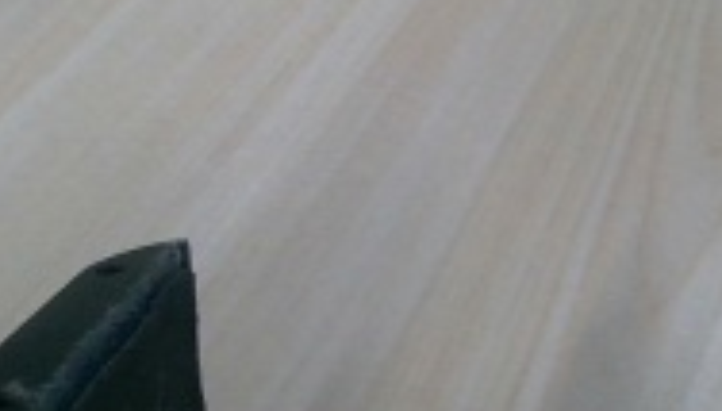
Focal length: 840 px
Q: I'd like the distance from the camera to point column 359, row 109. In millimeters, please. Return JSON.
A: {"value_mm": 164}
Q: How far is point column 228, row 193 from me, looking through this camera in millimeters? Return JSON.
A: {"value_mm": 152}
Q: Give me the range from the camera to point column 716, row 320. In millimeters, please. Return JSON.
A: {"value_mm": 144}
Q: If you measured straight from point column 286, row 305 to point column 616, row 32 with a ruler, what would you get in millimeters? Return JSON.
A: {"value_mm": 95}
